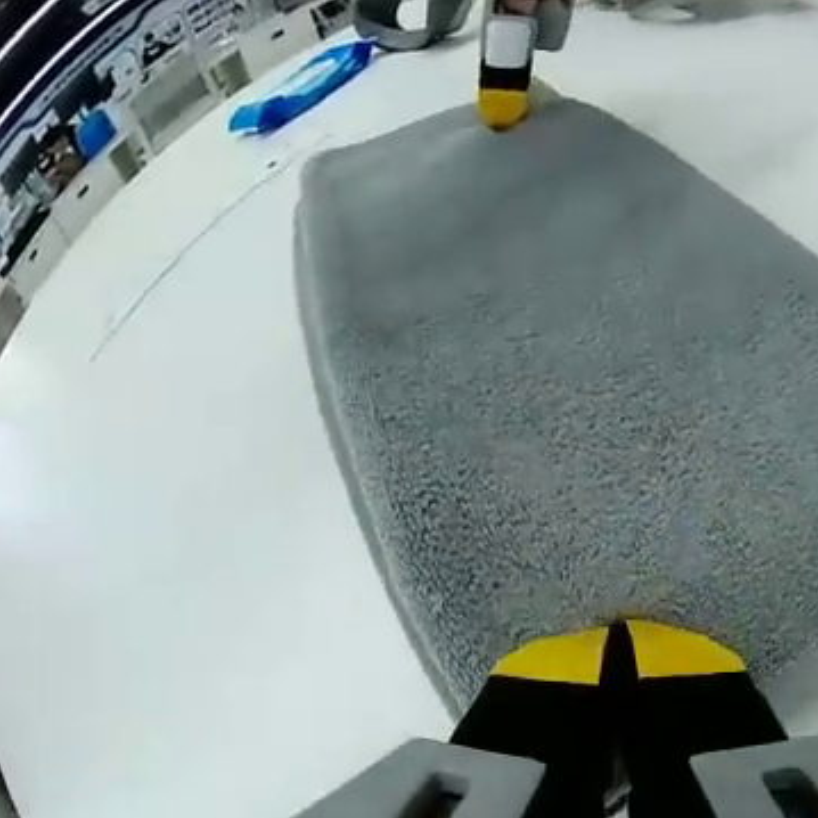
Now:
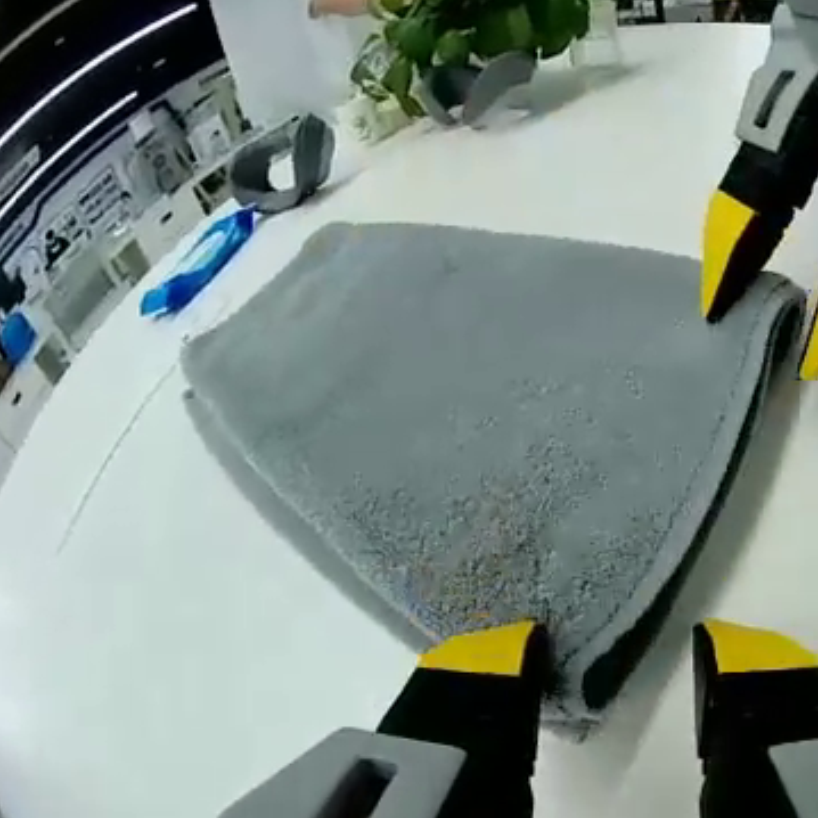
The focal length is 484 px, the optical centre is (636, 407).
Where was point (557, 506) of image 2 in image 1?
[663, 488]
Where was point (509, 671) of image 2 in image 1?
[587, 679]
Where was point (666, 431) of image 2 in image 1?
[796, 439]
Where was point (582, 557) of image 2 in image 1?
[677, 553]
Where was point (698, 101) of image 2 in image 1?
out of view
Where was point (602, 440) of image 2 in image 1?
[728, 426]
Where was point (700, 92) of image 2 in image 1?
out of view
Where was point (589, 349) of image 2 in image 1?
[733, 312]
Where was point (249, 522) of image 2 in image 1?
[300, 391]
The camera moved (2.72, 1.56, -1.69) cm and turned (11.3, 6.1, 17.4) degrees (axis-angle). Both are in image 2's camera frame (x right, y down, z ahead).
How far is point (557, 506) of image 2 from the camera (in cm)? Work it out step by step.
In image 1: (663, 488)
Lens distortion: small
Corrected for the turn = (663, 488) rotated by (-11.3, -6.1, -17.4) degrees = (651, 584)
Shift in x = 651 - 557 = 94 px
Pixels from centre = 651 - 636 = 15 px
Depth = (focal length * move right - pixels from centre * move ahead) / shift = (484 * 2.72 - 15 * (-1.69)) / 94 = (1316.48 - (-25.35)) / 94 = 1341.83 / 94 = 14.3 cm
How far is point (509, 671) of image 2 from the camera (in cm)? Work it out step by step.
In image 1: (587, 679)
Lens distortion: too large to triangulate
Depth by eye ~ 8.3 cm
